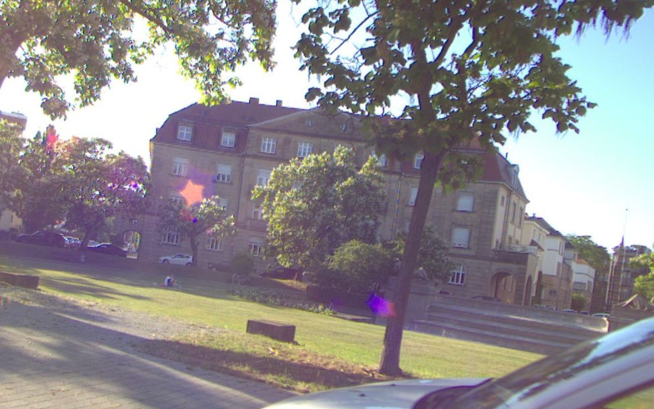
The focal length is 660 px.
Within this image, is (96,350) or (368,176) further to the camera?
(368,176)

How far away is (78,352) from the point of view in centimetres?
763

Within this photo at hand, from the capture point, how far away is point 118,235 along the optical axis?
251 ft

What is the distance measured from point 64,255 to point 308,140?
3417cm

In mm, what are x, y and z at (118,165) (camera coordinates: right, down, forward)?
(-18732, -3447, 57756)

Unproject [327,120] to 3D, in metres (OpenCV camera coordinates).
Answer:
(-0.01, -1.22, 10.30)

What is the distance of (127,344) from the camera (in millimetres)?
8669

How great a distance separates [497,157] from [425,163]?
2.93ft

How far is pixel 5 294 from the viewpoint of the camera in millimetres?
12175

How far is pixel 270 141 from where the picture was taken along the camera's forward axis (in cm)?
8057

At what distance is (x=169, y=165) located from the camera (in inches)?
3103

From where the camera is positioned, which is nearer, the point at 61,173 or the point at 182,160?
the point at 61,173

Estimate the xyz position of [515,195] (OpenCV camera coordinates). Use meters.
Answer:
(22.27, -0.79, 81.86)

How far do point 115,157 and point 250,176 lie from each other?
2278 centimetres

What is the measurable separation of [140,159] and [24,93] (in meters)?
50.5

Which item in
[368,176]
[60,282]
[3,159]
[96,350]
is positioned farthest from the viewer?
[368,176]

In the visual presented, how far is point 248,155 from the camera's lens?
79845 mm

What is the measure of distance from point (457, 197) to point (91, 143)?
52.1m

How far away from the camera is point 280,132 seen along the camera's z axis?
80299mm

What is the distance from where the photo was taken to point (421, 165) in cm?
865

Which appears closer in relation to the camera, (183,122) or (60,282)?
(60,282)

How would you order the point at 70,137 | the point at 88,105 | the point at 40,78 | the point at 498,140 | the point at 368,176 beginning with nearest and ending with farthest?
1. the point at 498,140
2. the point at 40,78
3. the point at 88,105
4. the point at 70,137
5. the point at 368,176

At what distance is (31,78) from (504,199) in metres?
71.5
